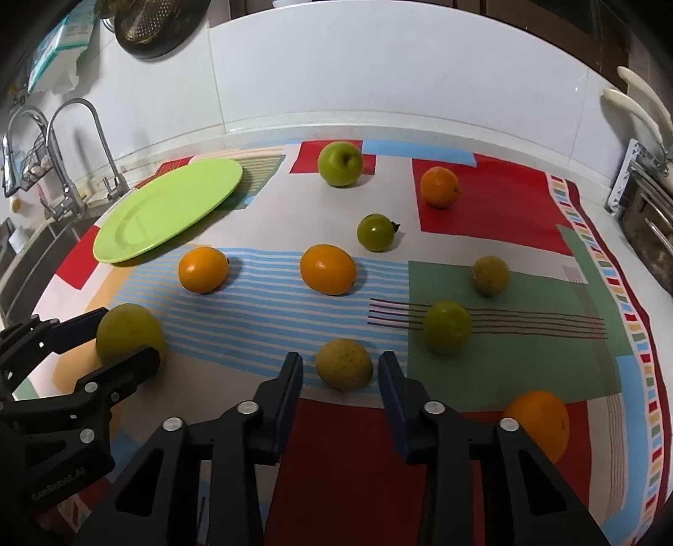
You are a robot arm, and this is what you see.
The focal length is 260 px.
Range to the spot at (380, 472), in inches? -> 3.9 inches
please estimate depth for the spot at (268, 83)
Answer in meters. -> 0.286 meters
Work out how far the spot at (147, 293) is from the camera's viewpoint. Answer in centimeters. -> 17.6 centimeters
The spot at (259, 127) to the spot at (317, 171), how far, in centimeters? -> 16.3 centimeters
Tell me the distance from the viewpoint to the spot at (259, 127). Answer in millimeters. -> 344 millimeters
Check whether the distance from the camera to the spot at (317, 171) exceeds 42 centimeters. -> no
